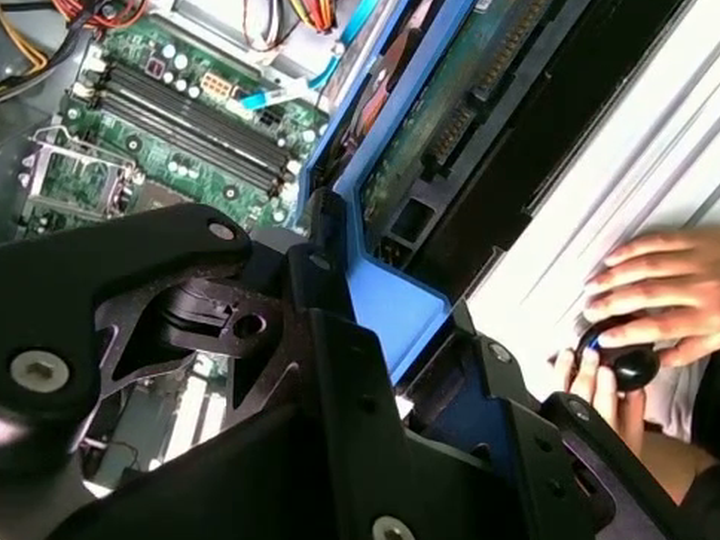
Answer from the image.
| the spot at pixel x=21, y=494 z distance from camera (mm) | 63 |
| distance from the spot at pixel x=622, y=469 to the spot at pixel x=67, y=412 (mm) | 95 |
| the spot at pixel x=476, y=412 depth (mm) | 113 |
| the spot at pixel x=305, y=98 range from camera (mm) | 406 |
| more distant of the spot at pixel x=600, y=396 / the spot at pixel x=622, y=469 | spot at pixel x=600, y=396 |
| the spot at pixel x=67, y=412 depth (from camera) (mm) | 64 |
| the spot at pixel x=482, y=223 z-depth (mm) | 135 |
